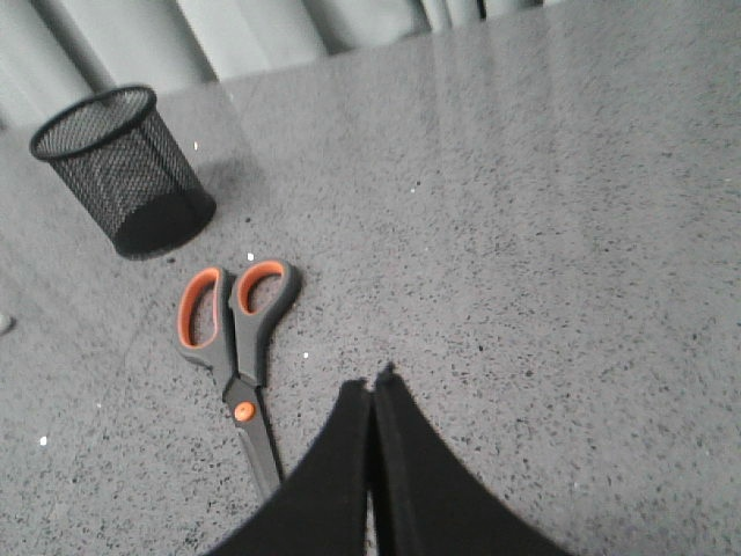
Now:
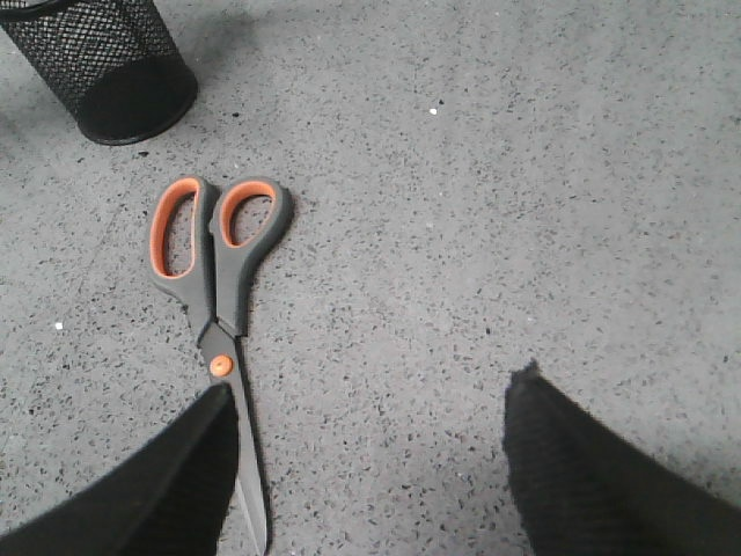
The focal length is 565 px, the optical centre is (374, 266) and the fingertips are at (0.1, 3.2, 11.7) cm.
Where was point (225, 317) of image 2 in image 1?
[246, 371]
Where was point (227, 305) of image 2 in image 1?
[247, 361]
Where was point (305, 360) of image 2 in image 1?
[319, 398]
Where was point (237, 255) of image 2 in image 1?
[254, 320]
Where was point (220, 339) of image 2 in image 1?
[242, 390]
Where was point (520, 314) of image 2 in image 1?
[507, 330]
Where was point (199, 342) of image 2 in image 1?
[224, 396]
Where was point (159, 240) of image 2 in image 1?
[185, 320]
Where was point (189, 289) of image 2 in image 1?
[213, 353]
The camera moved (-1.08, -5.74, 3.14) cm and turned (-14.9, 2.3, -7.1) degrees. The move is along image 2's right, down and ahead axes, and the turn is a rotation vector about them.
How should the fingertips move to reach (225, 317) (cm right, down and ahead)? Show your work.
In image 1: (246, 371)
Lens distortion: small
Corrected for the turn = (246, 371) rotated by (14.9, -2.3, 7.1) degrees = (220, 205)
Disparity in y = 205 - 317 = -112 px
Pixels from centre = 205 - 266 = -61 px
Depth = (focal length · move down - pixels from centre · move ahead) / disparity = (565 · (-5.74) - (-61) · 3.14) / (-112) = (-3243.1 - (-191.54)) / (-112) = -3051.56 / (-112) = 27.2 cm
Right of the camera = (x - centre x) · depth / focal length = (225 - 374) · 27.2 / 565 = -7.2 cm
Down from the camera = (y - centre y) · depth / focal length = (317 - 266) · 27.2 / 565 = 2.5 cm
From the fingertips = (right, down, depth) - fingertips = (-7.2, 2.5, 27.2) - (0.1, 3.2, 11.7) = (-7.3, -0.7, 15.5) cm
Between the fingers? no
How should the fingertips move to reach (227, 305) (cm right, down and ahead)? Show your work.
In image 1: (247, 361)
Lens distortion: small
Corrected for the turn = (247, 361) rotated by (14.9, -2.3, 7.1) degrees = (222, 196)
Disparity in y = 196 - 305 = -109 px
Pixels from centre = 196 - 266 = -70 px
Depth = (focal length · move down - pixels from centre · move ahead) / disparity = (565 · (-5.74) - (-70) · 3.14) / (-109) = (-3243.1 - (-219.8)) / (-109) = -3023.3 / (-109) = 27.7 cm
Right of the camera = (x - centre x) · depth / focal length = (227 - 374) · 27.7 / 565 = -7.2 cm
Down from the camera = (y - centre y) · depth / focal length = (305 - 266) · 27.7 / 565 = 1.9 cm
From the fingertips = (right, down, depth) - fingertips = (-7.2, 1.9, 27.7) - (0.1, 3.2, 11.7) = (-7.3, -1.3, 16.0) cm
Between the fingers? no
